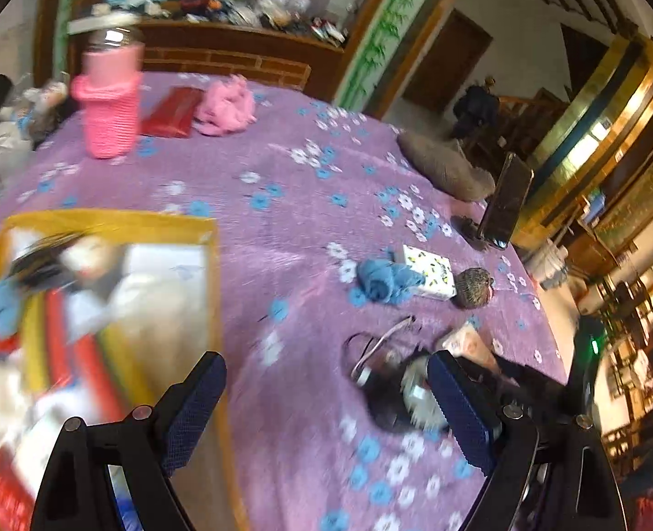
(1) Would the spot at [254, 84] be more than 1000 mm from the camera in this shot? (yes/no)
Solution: no
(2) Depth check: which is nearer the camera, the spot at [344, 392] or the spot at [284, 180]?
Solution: The spot at [344, 392] is closer.
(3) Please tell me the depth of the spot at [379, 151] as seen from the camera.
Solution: It's roughly 513 mm from the lens.
